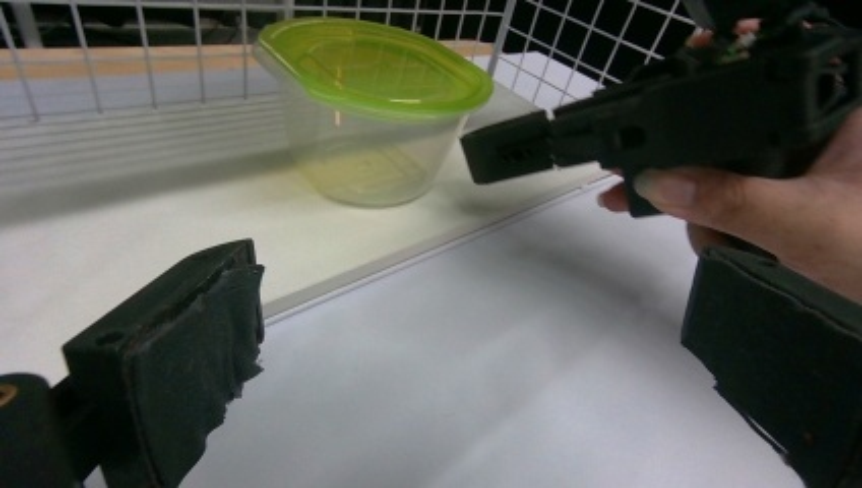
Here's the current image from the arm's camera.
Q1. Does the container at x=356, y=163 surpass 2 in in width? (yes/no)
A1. Yes

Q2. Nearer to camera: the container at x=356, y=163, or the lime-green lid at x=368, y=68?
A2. I'd say the container.

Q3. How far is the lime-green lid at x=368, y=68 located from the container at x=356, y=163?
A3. 2.6 in or so.

